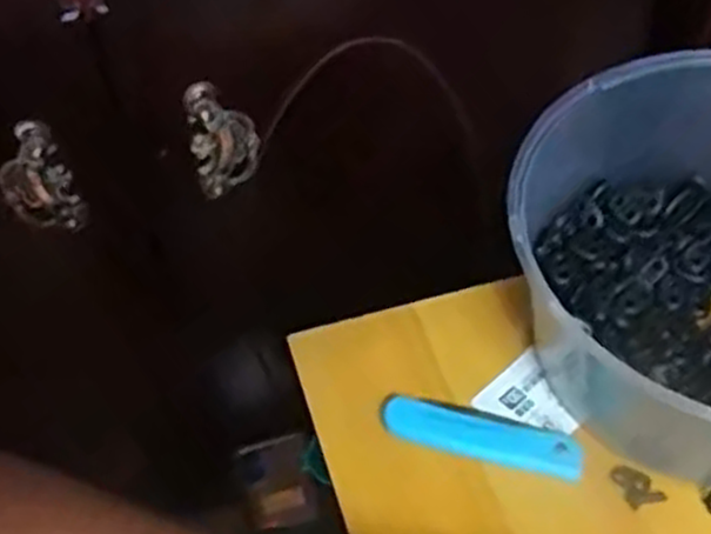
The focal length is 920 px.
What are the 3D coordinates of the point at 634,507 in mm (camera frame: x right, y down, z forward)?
(134, 117, 443)

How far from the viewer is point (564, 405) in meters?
0.483

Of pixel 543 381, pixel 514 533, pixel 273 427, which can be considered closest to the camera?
pixel 514 533

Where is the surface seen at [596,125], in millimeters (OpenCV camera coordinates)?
(131, -76, 513)

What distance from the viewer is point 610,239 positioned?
0.522 metres

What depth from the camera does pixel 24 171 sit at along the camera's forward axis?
0.542 meters

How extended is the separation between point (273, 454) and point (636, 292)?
0.443 metres

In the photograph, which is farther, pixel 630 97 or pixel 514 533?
pixel 630 97

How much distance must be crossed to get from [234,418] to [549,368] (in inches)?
16.30

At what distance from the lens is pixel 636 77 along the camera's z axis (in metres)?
0.495

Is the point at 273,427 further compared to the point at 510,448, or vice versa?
the point at 273,427

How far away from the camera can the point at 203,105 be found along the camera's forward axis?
0.538 m

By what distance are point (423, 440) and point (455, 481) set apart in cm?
2.6

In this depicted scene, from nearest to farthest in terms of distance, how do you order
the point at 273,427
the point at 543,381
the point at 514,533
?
the point at 514,533 → the point at 543,381 → the point at 273,427

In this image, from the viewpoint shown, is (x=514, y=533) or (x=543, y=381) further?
(x=543, y=381)

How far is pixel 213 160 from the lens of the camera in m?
0.579

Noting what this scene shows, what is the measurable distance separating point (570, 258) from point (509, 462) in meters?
0.119

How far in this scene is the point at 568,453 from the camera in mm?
458

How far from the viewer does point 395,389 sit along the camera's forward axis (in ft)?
1.575

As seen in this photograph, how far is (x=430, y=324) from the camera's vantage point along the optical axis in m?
0.506

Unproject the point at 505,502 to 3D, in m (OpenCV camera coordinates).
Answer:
(0.074, 0.117, 0.450)

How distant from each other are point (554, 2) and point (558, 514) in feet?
1.050

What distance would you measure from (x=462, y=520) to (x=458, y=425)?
0.051 meters
